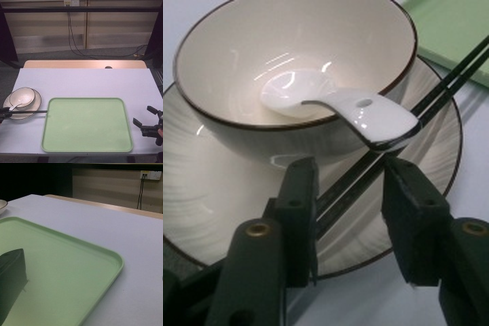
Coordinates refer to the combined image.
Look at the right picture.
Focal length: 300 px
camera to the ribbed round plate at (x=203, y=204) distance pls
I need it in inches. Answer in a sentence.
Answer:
The distance between the lens and the ribbed round plate at (x=203, y=204) is 6.5 inches.
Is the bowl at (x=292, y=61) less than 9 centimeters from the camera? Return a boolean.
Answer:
False
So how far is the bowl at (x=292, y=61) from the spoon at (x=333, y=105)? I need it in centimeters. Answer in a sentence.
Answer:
distance from the bowl at (x=292, y=61) to the spoon at (x=333, y=105) is roughly 9.3 centimeters
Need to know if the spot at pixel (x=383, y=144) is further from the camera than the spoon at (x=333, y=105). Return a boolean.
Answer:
False
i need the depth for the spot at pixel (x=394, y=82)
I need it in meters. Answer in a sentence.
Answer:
The spot at pixel (x=394, y=82) sits 0.119 meters from the camera.
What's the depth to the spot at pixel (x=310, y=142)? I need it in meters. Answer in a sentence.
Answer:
Looking through the camera, the spot at pixel (x=310, y=142) is about 0.117 meters away.
